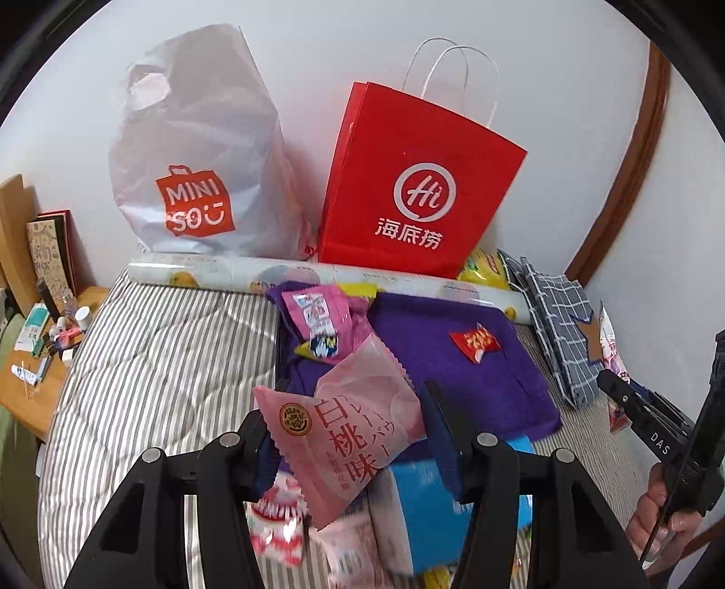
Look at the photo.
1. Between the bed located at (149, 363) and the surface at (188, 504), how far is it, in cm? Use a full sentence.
The actual distance between the surface at (188, 504) and the bed located at (149, 363) is close to 14.9 cm.
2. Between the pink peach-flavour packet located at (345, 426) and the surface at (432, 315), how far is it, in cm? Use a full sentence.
The actual distance between the surface at (432, 315) and the pink peach-flavour packet located at (345, 426) is close to 30.2 cm.
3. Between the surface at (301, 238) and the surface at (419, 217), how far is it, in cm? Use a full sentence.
The actual distance between the surface at (419, 217) and the surface at (301, 238) is close to 16.9 cm.
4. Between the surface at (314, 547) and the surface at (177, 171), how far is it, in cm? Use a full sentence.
The actual distance between the surface at (177, 171) and the surface at (314, 547) is close to 37.1 cm.
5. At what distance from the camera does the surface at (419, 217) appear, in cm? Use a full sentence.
From the lens, the surface at (419, 217) is about 35.1 cm away.
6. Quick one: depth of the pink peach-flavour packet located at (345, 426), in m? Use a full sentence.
From where the picture was taken, the pink peach-flavour packet located at (345, 426) is about 0.092 m away.
